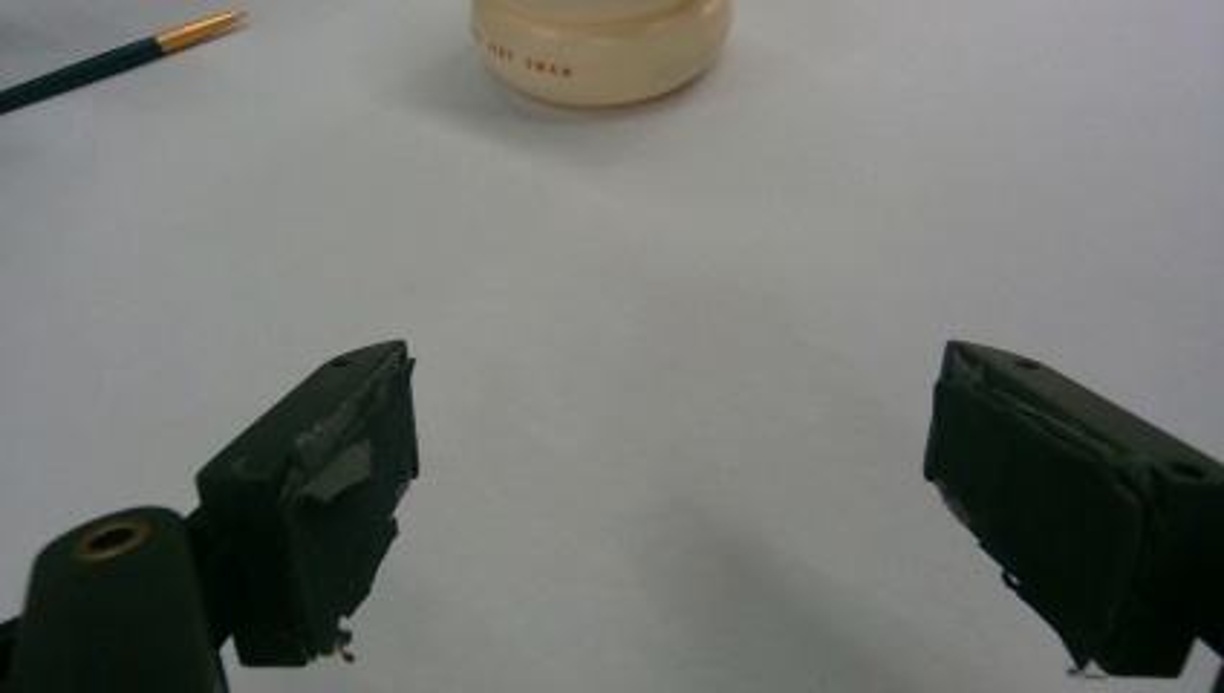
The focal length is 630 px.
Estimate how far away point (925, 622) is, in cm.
13.1
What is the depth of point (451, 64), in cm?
26.6
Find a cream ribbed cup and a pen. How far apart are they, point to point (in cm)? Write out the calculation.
Cream ribbed cup: pixel (578, 50), depth ≈ 21.4 cm
Pen: pixel (128, 56), depth ≈ 27.3 cm
Difference in the image plane ≈ 20.3 cm
Depth difference = 27.3 − 21.4 = 5.9 cm
Total distance = √(difference in the image plane² + depth difference²) = √(20.3² + 5.9²) = 21.1 cm
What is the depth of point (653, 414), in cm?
16.2
